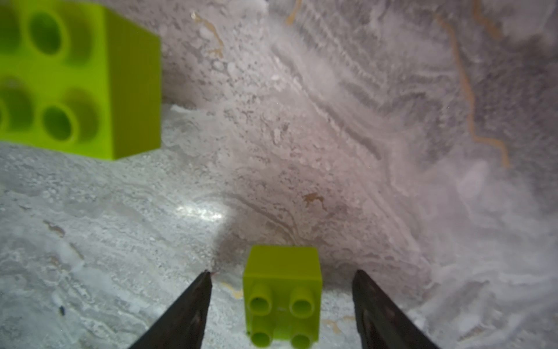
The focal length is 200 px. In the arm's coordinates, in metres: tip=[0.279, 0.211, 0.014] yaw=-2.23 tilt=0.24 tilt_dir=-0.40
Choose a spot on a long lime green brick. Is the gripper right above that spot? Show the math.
Long lime green brick: pixel (80, 61)
Going straight down, the gripper lands at: (280, 282)
Gap right in the image ≈ -0.041 m
Gap up in the image ≈ 0.082 m
Image right, in the arm's axes = (cos(yaw), sin(yaw)) = (cos(-2.23), sin(-2.23)) = (-0.612, -0.790)
Image up, in the arm's axes = (-sin(yaw), cos(yaw)) = (0.790, -0.612)
Move = gap right · image right + gap up · image up = -0.041 · (-0.612, -0.790) + 0.082 · (0.790, -0.612) = (0.090, -0.018) m
Target = tip + move = (0.279, 0.211) + (0.090, -0.018) = (0.369, 0.193) m
Distance to move = √(0.090² + (-0.018)²) = 0.092 m
Lined up (within 0.02 m)? 0.092 ≥ 0.02, so no
